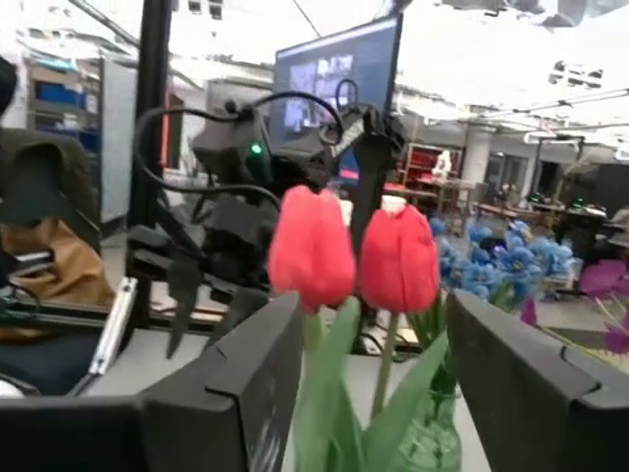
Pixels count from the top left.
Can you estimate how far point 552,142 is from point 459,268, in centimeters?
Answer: Approximately 551.5 cm.
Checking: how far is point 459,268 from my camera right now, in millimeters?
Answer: Approximately 383 mm.
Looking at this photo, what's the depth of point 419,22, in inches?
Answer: Approximately 189.9 in.
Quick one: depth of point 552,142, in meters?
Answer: Approximately 5.004 m.
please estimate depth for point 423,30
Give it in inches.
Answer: Approximately 189.9 in.
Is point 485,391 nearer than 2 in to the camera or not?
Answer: No.
